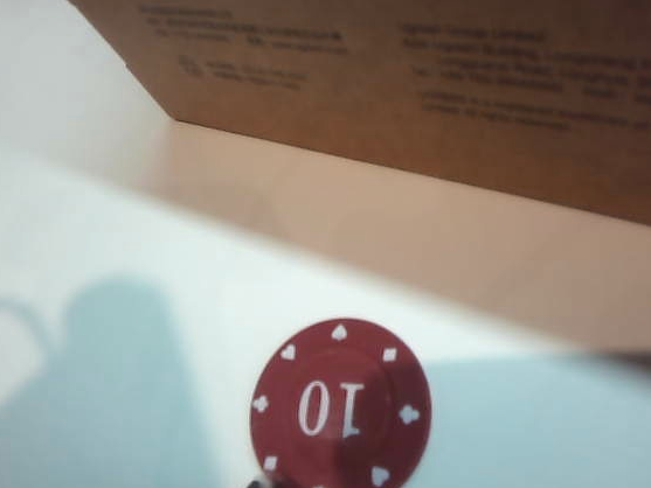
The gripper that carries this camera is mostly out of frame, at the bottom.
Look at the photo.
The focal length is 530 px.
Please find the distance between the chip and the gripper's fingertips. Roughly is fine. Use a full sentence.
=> The chip is located 0.02 m from the end effector's fingertips.
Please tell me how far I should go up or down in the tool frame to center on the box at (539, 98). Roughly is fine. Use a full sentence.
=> According to the wrist camera, the box sits relative to the claw's center line at 0.06 m up.
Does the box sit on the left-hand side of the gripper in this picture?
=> no
